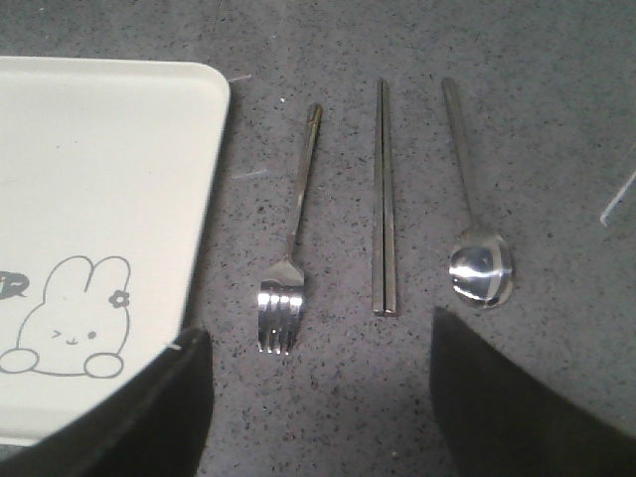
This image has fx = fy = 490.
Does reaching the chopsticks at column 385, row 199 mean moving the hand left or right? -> right
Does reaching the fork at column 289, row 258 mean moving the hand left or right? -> left
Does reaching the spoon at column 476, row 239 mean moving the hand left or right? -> right
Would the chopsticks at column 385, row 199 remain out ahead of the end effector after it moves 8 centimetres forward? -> yes
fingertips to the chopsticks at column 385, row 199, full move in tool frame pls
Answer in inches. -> 1.6 right, 0.9 down, 8.0 forward
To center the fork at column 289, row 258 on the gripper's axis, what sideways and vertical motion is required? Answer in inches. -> 0.8 left, 1.9 down
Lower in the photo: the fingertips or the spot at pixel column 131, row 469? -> the spot at pixel column 131, row 469
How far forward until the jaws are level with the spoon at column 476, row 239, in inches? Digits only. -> 7.0
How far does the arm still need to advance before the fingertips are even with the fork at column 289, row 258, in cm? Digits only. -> 16.8
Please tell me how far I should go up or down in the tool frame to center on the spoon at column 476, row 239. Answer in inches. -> 1.6 down
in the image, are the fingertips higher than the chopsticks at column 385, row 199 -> no
